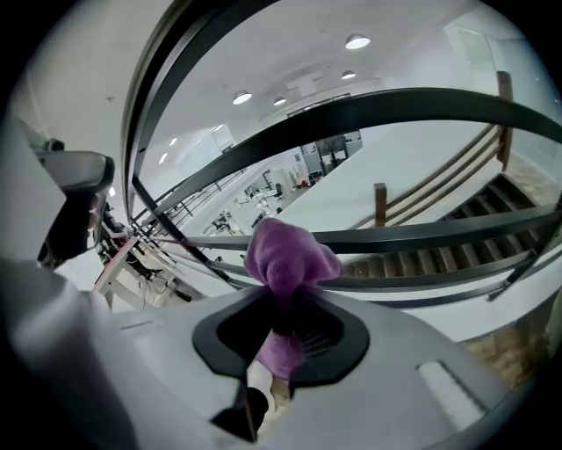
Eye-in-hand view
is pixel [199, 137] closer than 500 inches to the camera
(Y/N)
Y

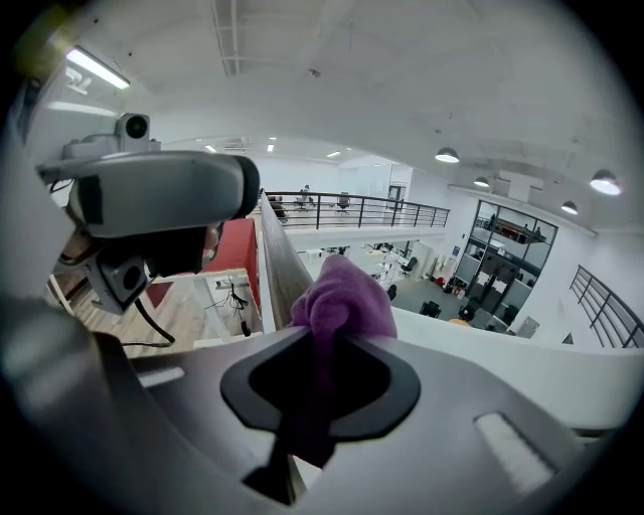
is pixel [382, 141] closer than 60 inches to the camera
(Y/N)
N

